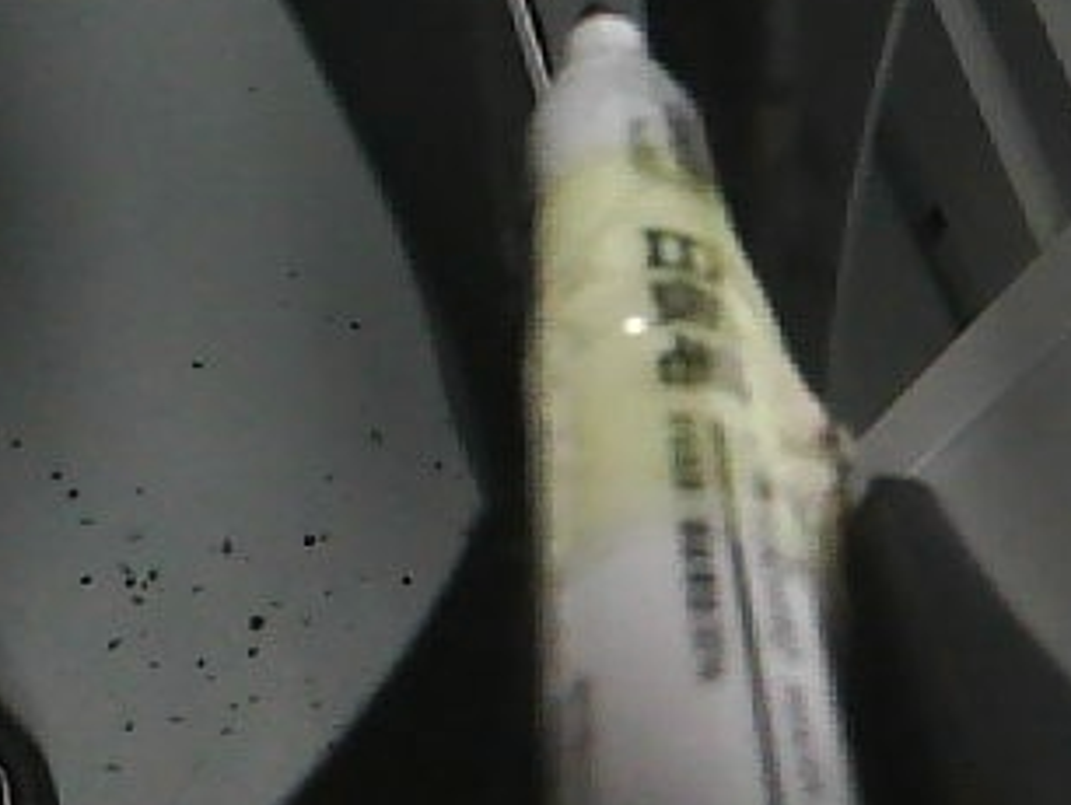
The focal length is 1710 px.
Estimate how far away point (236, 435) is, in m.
1.139
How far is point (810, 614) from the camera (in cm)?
9.0
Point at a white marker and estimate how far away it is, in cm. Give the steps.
Pixel: (684, 446)
Opposite edges: (539, 540), (825, 518)
Span in the image = √((825 - 539)² + (540 - 518)²) = 287 px
Real span ≈ 1.6 cm
Distance from the camera = focal length × real span / span in the image = 1710 × 1.6 / 287 = 9.5 cm
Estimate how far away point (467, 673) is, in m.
0.089
